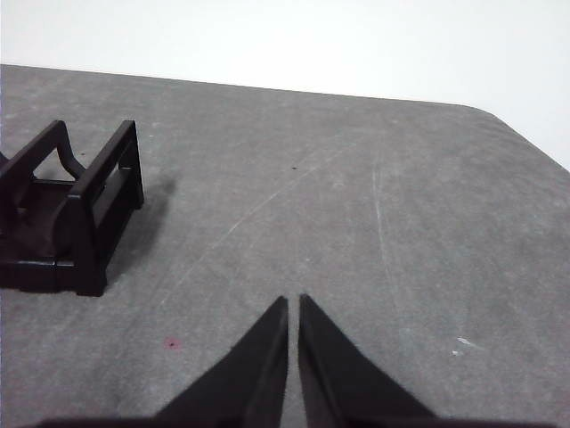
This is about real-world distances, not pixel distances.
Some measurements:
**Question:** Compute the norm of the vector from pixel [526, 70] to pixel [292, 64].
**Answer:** 40.5 centimeters

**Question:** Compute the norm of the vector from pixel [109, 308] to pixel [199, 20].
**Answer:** 51.3 centimeters

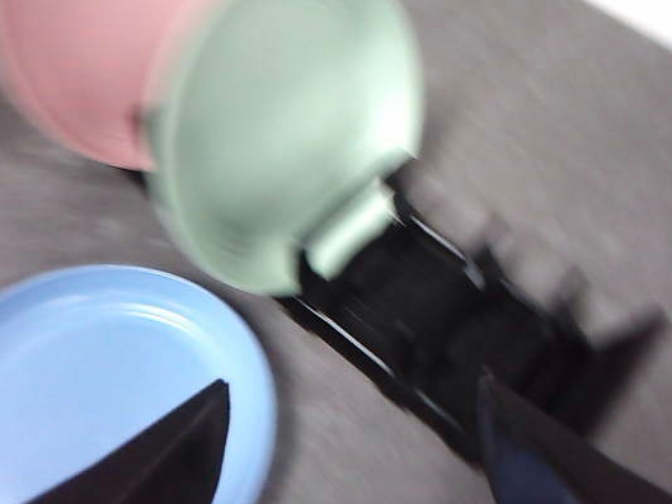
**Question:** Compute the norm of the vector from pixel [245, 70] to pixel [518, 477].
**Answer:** 27.3 centimeters

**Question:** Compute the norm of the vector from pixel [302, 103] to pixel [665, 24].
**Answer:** 43.5 centimeters

